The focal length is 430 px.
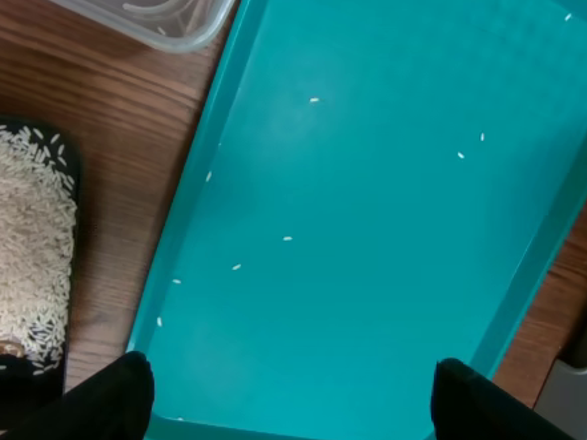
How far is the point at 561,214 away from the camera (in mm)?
350

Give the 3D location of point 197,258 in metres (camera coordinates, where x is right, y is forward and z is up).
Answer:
(-0.065, 0.293, -0.026)

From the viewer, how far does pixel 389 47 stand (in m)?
0.283

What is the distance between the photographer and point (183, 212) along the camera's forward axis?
0.910 feet

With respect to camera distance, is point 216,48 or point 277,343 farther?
point 277,343

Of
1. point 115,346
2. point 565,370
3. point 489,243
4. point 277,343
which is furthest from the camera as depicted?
point 565,370

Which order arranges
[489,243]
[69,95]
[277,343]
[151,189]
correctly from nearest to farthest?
[69,95]
[151,189]
[277,343]
[489,243]

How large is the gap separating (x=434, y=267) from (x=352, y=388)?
0.121 m

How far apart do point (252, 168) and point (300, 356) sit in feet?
0.502

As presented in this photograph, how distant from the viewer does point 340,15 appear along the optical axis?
270 mm

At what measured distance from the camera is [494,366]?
373mm

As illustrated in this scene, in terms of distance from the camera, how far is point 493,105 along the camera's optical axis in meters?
0.314

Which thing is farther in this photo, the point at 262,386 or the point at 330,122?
the point at 262,386

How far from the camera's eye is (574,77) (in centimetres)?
32.5

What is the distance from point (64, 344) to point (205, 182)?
14.3 centimetres

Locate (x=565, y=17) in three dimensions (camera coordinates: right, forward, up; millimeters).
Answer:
(196, 309, 146)

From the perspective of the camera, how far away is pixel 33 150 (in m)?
0.250

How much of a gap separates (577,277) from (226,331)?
1.044 feet

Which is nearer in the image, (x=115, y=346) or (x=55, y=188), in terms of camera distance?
(x=55, y=188)

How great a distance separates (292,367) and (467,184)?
196 mm

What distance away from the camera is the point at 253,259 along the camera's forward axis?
0.303 metres

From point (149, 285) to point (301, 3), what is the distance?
0.658ft

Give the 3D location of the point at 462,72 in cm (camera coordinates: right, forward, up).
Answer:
(11.8, 30.1, 10.3)
